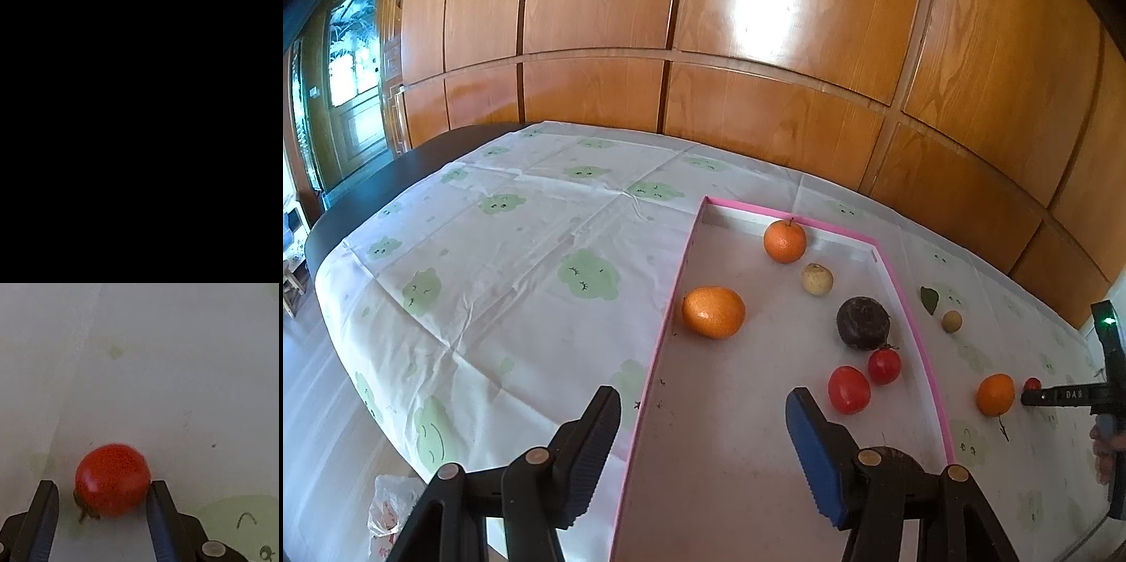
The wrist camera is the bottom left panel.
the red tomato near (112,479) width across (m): 0.03
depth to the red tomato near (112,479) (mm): 110
